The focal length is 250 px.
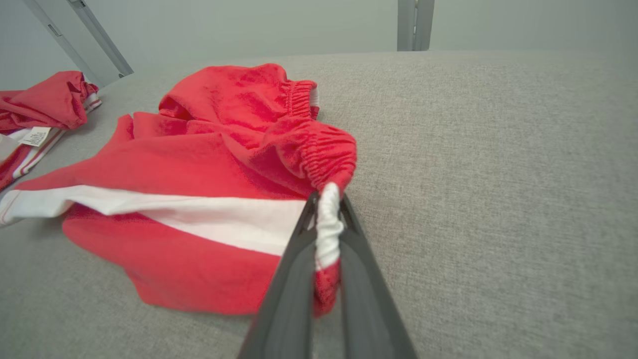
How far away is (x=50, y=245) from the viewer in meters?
0.20

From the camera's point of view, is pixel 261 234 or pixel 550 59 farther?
pixel 550 59

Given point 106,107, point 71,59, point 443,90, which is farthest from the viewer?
point 71,59

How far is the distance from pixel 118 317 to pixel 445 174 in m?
0.22

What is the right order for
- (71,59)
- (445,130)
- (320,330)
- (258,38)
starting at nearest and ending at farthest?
1. (320,330)
2. (445,130)
3. (258,38)
4. (71,59)

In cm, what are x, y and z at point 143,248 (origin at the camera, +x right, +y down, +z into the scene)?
(-9.7, 3.8, 13.4)

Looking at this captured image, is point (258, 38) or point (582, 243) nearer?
point (582, 243)

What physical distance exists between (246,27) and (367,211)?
2.286ft

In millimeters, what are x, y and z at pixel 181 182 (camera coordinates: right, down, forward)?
(-80, 2, 143)

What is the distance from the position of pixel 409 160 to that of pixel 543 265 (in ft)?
0.29

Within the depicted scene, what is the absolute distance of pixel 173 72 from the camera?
0.41m

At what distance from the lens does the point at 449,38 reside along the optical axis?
53.5cm

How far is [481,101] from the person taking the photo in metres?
0.20

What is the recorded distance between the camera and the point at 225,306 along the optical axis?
4.63 inches

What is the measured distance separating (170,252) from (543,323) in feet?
0.58

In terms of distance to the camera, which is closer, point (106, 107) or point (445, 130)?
point (445, 130)

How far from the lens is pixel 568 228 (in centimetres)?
12.3

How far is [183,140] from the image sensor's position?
0.15 meters

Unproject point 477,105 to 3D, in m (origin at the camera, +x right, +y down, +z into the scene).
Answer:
(0.129, -0.060, 0.197)

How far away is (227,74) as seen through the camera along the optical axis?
0.23 metres

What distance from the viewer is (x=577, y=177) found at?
0.14 meters

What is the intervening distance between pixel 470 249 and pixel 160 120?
0.760 ft
